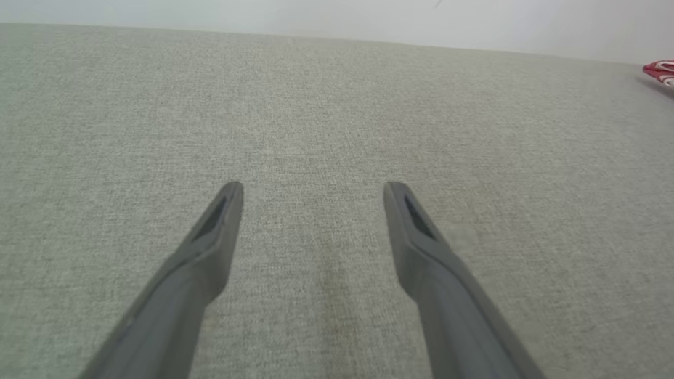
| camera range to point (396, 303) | 13.6 cm |
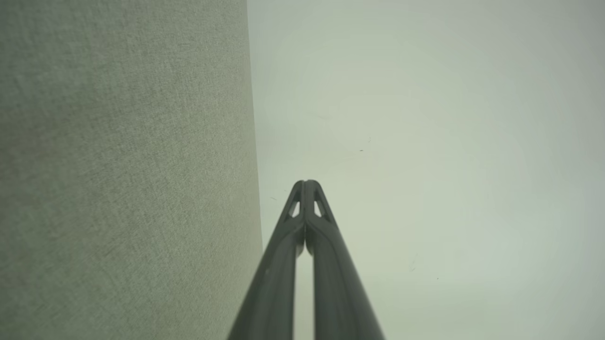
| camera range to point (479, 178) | 51.7 cm |
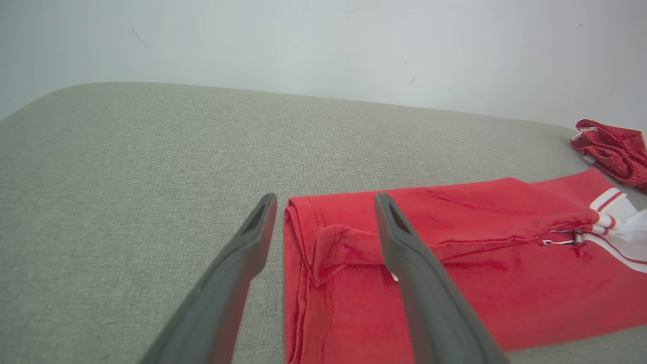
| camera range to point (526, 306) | 16.5 cm |
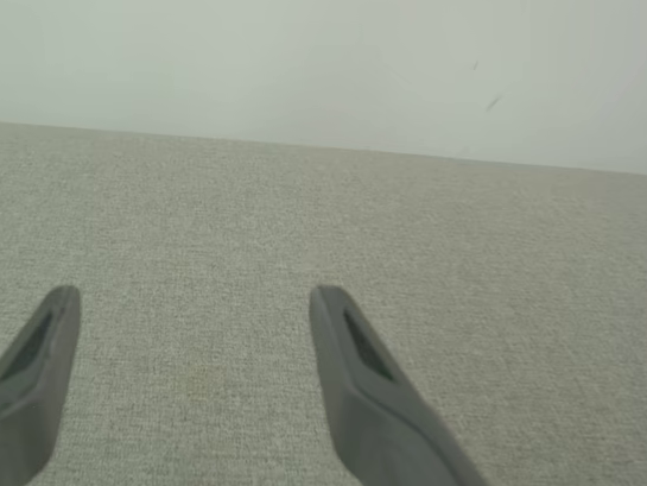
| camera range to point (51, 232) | 27.5 cm |
